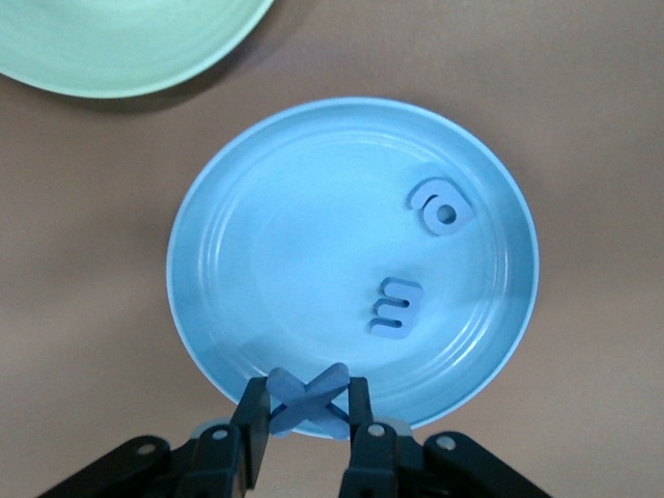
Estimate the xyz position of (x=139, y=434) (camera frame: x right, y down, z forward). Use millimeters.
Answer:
(-135, 127, 276)

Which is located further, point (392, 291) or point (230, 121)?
point (392, 291)

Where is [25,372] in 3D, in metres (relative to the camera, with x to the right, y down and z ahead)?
(-0.202, 0.080, 0.261)

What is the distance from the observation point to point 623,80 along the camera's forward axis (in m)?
0.205

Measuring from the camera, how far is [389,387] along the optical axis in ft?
0.837

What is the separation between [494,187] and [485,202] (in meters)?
0.011

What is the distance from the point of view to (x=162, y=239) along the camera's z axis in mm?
230

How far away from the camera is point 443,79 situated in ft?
0.670

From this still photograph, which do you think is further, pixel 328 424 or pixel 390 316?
pixel 390 316

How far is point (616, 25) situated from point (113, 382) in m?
0.354

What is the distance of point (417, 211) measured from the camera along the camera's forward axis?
22.0 centimetres

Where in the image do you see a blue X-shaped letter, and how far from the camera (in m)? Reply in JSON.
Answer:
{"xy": [308, 398], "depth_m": 0.143}

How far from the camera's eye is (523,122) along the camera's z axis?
0.211m

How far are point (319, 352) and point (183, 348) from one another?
8.7cm

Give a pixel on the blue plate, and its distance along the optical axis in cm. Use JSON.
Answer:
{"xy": [271, 239], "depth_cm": 22.5}

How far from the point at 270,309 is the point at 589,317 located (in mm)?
198

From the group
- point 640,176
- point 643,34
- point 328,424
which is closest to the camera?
point 328,424

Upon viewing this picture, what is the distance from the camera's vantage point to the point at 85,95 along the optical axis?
179mm

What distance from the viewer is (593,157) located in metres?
0.217
